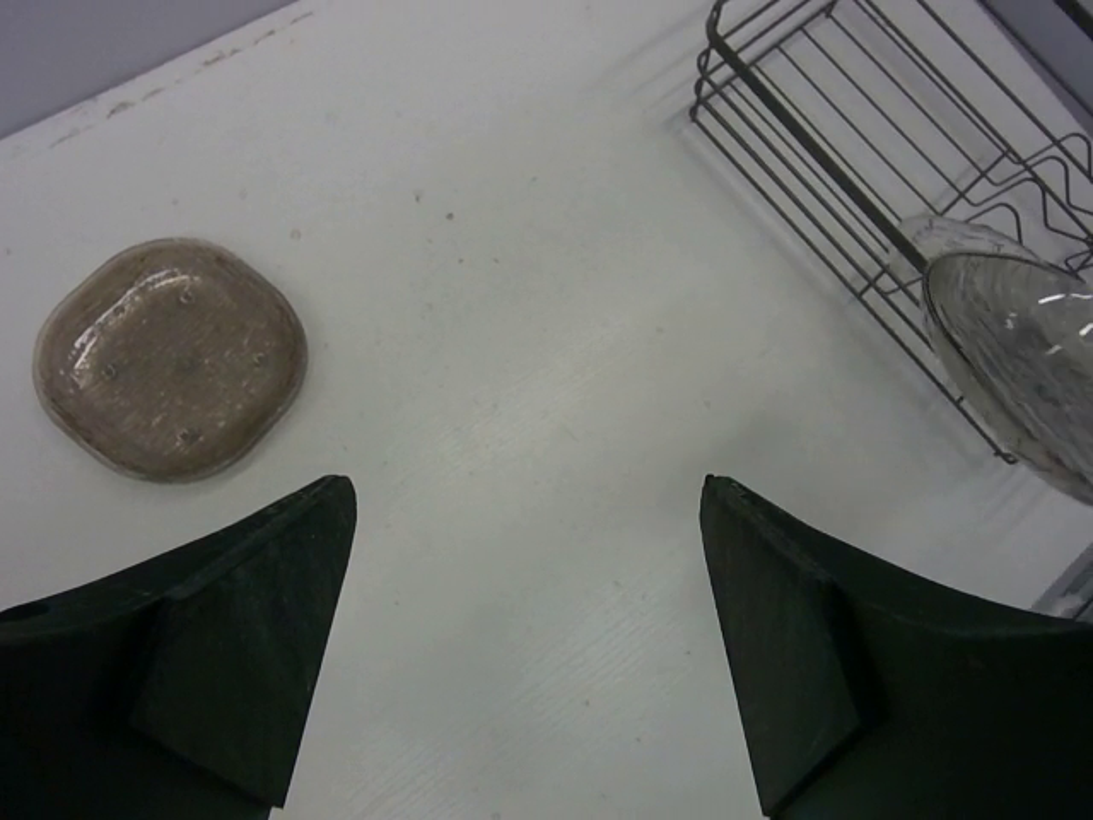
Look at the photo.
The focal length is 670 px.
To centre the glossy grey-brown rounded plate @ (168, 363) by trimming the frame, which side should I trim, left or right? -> right
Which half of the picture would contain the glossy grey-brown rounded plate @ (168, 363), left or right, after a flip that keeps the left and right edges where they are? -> left
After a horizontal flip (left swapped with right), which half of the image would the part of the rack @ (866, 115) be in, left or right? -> left
